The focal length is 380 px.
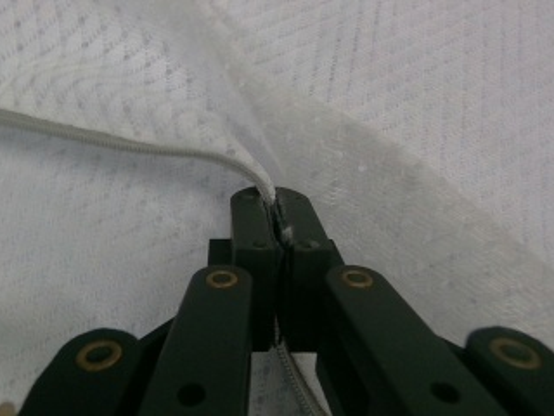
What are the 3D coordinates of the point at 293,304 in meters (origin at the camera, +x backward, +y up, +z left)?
(-0.079, -0.020, -0.003)

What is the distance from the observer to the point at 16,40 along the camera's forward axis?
0.12 m

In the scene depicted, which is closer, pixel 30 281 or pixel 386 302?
pixel 386 302

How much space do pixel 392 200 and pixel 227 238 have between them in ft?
0.20

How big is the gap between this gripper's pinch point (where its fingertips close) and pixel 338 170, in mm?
30

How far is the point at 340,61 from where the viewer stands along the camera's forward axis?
4.92 inches

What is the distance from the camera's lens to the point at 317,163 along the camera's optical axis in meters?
0.12

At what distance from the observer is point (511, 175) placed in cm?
12.2

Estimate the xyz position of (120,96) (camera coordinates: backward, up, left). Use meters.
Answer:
(-0.116, 0.036, 0.050)

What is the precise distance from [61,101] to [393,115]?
0.11 meters

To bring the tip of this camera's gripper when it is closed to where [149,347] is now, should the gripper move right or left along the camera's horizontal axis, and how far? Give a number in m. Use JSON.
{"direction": "left", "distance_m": 0.020}

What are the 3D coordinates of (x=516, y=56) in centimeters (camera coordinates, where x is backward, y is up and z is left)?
(-12.6, 4.8, -7.6)

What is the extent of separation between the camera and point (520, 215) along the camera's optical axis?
0.12 metres

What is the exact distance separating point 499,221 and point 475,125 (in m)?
0.03

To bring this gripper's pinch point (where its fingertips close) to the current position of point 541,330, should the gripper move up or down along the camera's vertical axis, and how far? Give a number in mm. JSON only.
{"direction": "down", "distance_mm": 29}

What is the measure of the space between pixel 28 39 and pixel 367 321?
0.14m

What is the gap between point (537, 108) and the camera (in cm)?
12.3

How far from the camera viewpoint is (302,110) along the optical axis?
125 millimetres

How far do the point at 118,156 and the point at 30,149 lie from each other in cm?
3.4

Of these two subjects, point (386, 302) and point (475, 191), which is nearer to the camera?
point (386, 302)

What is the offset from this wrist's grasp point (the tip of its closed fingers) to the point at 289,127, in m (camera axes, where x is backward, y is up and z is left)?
(-0.008, 0.032, -0.005)

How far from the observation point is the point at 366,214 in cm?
11.8

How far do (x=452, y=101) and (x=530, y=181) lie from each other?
3.4 cm

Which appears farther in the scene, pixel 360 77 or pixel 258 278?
pixel 360 77

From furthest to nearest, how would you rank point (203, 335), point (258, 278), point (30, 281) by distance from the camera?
point (30, 281) > point (258, 278) > point (203, 335)

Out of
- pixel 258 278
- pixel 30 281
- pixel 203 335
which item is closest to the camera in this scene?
pixel 203 335

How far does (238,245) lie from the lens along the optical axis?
0.08 metres
